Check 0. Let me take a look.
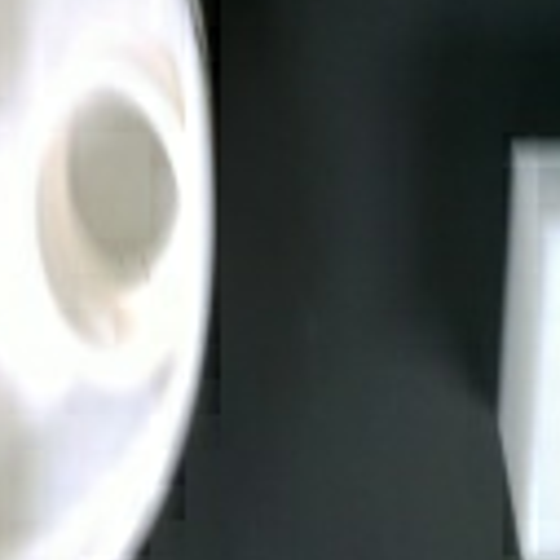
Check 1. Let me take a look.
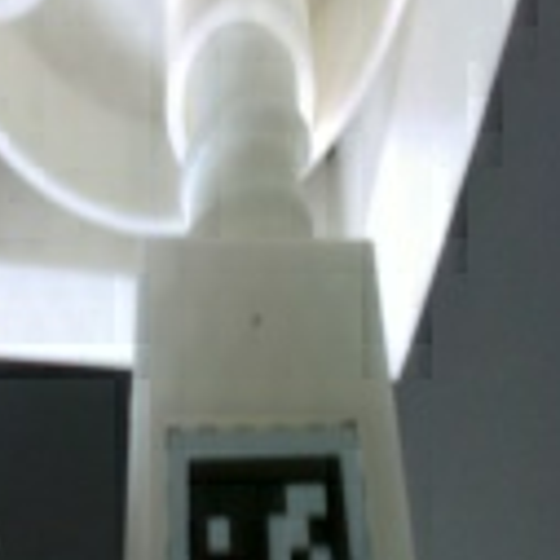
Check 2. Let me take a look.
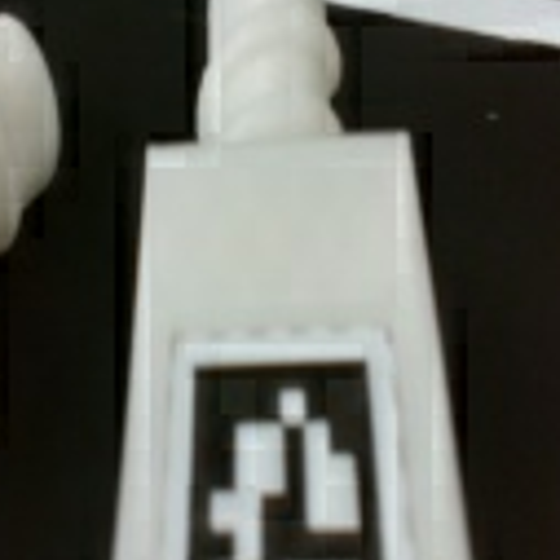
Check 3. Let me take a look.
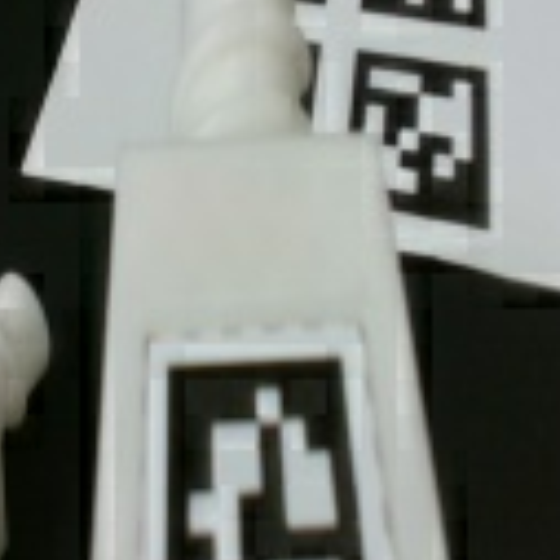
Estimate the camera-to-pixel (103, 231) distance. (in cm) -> 23.1 cm.
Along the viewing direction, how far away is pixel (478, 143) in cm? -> 25.0 cm.
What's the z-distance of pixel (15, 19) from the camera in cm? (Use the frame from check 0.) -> 13.3 cm.
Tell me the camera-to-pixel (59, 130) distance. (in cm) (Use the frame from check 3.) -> 25.1 cm.
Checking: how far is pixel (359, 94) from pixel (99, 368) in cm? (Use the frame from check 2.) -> 6.5 cm.
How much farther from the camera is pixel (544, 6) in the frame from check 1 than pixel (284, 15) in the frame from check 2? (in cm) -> 8.7 cm.
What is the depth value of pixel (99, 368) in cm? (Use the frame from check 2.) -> 12.1 cm.
